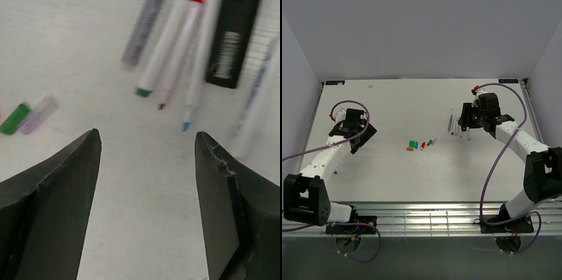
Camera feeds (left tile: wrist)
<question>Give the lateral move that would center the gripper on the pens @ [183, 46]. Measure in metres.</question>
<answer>Right: 0.022 metres.</answer>
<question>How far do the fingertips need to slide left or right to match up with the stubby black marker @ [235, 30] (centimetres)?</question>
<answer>Right: 5.7 centimetres.</answer>
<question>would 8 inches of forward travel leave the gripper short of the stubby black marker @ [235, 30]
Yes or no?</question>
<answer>No.</answer>
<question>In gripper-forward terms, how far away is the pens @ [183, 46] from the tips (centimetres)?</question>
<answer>10.5 centimetres.</answer>
